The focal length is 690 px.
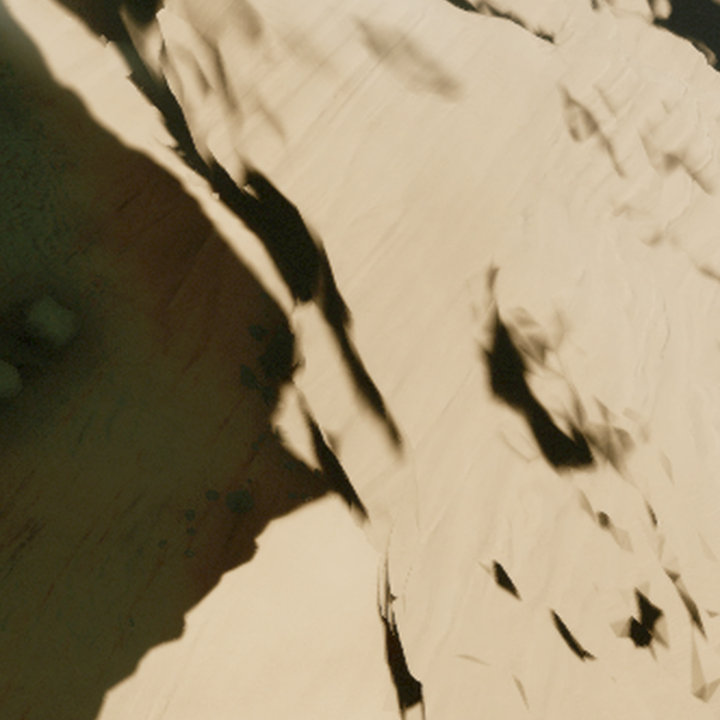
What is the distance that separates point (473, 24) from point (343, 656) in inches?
854

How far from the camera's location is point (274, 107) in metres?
24.1

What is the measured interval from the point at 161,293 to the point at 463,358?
981 cm

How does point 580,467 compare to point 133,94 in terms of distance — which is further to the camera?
point 133,94

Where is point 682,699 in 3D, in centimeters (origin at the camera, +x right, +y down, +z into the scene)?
(821, 857, 1711)

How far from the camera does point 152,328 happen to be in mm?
22826

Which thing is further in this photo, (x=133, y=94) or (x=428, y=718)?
(x=133, y=94)

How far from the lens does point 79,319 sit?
2090 centimetres

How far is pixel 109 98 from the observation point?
86.7ft

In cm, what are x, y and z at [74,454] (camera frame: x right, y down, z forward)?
(-710, 231, 1968)

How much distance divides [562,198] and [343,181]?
804 cm

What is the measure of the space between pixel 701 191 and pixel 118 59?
906 inches

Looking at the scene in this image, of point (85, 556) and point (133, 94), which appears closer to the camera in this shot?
point (85, 556)

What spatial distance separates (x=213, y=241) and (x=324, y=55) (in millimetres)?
7546

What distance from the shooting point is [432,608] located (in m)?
19.1

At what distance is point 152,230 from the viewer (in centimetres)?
2438

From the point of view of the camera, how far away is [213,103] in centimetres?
2555

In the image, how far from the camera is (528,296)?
20519 mm

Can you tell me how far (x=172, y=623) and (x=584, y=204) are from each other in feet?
62.1

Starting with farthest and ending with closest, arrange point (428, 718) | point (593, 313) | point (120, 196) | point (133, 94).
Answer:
point (133, 94) > point (120, 196) > point (593, 313) > point (428, 718)

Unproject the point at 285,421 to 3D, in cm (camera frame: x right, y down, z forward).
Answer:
(-227, 195, 2399)

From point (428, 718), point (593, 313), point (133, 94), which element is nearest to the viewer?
point (428, 718)

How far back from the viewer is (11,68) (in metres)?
24.7
